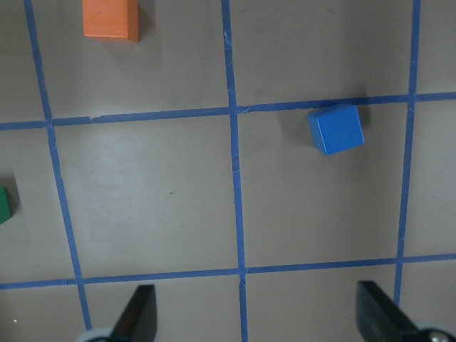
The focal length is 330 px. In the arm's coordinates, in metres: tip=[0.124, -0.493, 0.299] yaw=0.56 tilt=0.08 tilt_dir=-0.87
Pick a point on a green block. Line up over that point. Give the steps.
Green block: pixel (5, 214)
Where the gripper would land: (236, 171)
Error right in the picture ≈ -0.321 m
Error up in the picture ≈ -0.051 m
Picture right, in the arm's axes = (cos(yaw), sin(yaw)) = (cos(0.56), sin(0.56)) = (0.847, 0.531)
Picture up, in the arm's axes = (-sin(yaw), cos(yaw)) = (-0.531, 0.847)
Move = error right * picture right + error up * picture up = -0.321 * (0.847, 0.531) + (-0.051) * (-0.531, 0.847) = (-0.245, -0.214) m
Target = tip + move = (0.124, -0.493) + (-0.245, -0.214) = (-0.121, -0.707) m
Distance to move = sqrt((-0.245)^2 + (-0.214)^2) = 0.325 m
Already lined up (within 0.02 m)? 0.325 >= 0.02, so no
